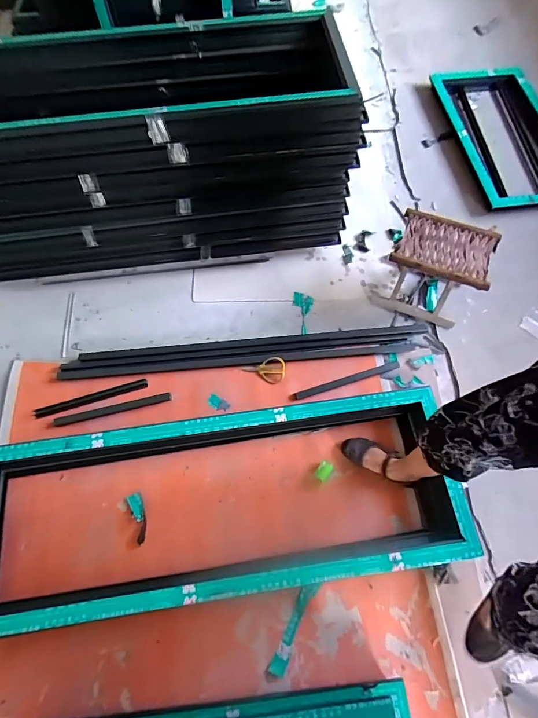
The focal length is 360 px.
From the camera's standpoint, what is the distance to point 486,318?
1450mm

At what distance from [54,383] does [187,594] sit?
2.799ft

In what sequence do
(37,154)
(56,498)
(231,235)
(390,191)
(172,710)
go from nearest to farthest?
(172,710) < (37,154) < (56,498) < (231,235) < (390,191)

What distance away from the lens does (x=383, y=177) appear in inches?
67.02

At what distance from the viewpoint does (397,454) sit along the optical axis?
1.150 m

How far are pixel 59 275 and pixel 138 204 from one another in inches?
19.29

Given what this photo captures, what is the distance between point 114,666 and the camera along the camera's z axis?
3.238 ft

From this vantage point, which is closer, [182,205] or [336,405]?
[336,405]

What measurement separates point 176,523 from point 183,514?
0.106ft

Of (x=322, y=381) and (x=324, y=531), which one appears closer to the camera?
(x=324, y=531)

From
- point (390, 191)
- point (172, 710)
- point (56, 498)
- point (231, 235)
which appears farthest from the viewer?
point (390, 191)

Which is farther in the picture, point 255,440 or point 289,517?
point 255,440

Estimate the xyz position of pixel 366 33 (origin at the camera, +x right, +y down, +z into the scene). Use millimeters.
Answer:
(557, -1857, 2043)

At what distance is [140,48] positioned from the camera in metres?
1.125

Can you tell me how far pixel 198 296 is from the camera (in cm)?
146.0

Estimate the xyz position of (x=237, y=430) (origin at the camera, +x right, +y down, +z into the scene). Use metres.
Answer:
(-0.099, 0.224, 1.122)

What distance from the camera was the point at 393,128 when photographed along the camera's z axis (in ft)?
6.022

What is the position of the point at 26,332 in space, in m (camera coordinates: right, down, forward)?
(-0.947, -0.103, 1.394)

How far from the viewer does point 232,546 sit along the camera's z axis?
1.065m

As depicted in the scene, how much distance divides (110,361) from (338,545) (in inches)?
39.36

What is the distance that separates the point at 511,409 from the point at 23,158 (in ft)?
4.387

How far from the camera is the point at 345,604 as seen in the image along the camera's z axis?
3.410ft

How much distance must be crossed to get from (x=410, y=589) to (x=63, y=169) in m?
1.617
